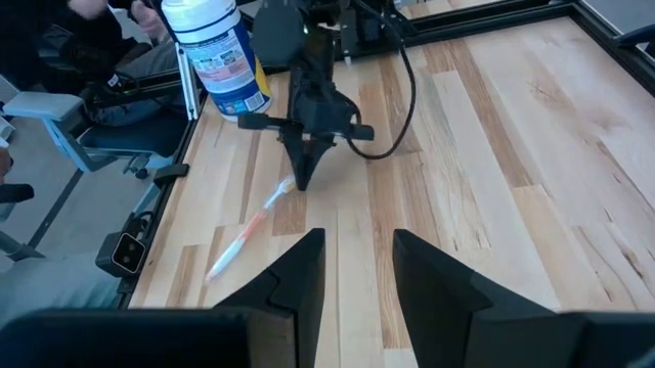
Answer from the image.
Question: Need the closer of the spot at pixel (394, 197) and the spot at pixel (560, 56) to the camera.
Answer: The spot at pixel (394, 197)

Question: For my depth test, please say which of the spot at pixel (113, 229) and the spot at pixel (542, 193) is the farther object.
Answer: The spot at pixel (113, 229)

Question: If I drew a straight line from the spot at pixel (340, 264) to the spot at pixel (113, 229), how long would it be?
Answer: 170.6 centimeters

